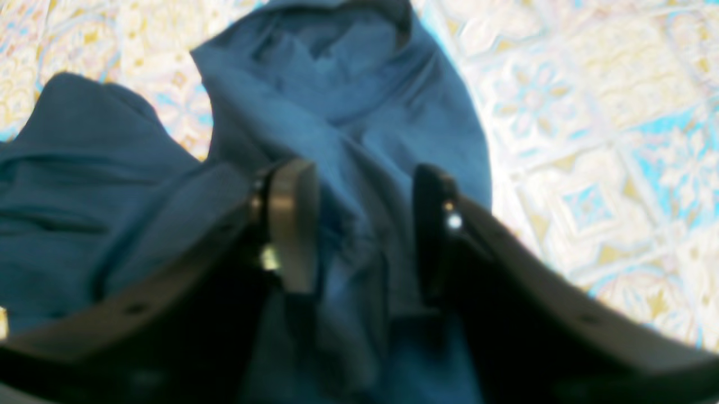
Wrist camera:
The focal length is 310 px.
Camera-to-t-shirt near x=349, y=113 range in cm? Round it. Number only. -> 21
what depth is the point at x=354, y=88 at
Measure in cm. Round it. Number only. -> 21
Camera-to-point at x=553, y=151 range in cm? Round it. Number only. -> 23
